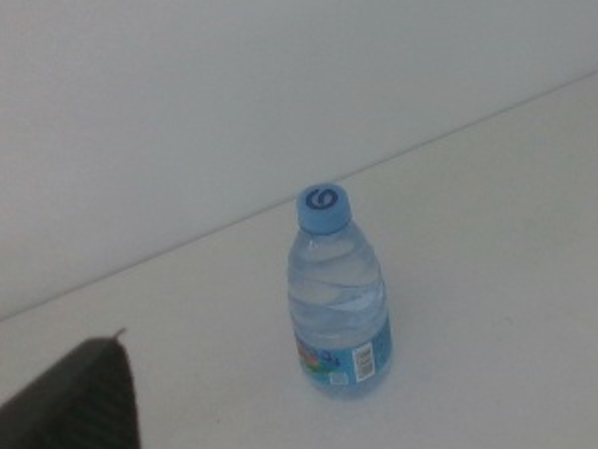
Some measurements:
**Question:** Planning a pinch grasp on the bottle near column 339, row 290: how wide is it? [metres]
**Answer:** 0.058

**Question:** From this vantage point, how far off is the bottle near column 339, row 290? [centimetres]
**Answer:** 55.8

